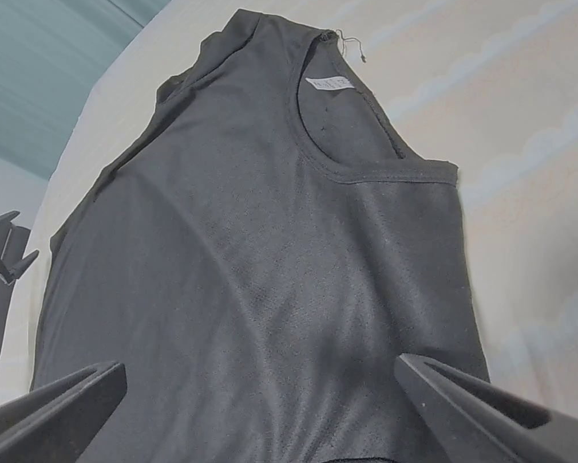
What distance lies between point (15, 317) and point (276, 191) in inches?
32.90

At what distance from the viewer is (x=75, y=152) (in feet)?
2.647

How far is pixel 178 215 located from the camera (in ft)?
0.904

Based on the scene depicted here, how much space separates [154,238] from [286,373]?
20.1 centimetres

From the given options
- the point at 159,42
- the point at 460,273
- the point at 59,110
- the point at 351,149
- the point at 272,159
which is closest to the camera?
the point at 460,273

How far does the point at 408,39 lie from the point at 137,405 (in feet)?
1.220

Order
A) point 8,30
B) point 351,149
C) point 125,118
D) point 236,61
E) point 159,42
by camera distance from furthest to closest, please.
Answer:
point 8,30
point 159,42
point 125,118
point 236,61
point 351,149

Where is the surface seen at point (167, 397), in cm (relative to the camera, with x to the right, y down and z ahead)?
(-8.8, 12.6, 19.4)

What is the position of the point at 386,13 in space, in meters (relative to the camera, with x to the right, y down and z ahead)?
(0.095, -0.197, 0.228)

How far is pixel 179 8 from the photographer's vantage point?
78.4 centimetres

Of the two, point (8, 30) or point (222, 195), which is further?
point (8, 30)

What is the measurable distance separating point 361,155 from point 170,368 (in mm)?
207

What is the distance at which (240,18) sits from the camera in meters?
0.343

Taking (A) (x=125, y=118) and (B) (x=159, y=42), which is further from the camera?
(B) (x=159, y=42)

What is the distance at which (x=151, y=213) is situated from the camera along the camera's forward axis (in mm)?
307

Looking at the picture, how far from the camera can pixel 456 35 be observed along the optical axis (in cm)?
18.0

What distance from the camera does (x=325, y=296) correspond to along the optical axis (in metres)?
0.164

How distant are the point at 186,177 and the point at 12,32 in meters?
1.920

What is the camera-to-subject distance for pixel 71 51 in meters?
1.230

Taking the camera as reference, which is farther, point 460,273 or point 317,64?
point 317,64

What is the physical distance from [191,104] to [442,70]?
298 millimetres

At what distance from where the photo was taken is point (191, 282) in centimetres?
22.9

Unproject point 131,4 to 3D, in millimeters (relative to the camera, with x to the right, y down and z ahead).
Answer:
(-767, -1149, 1116)
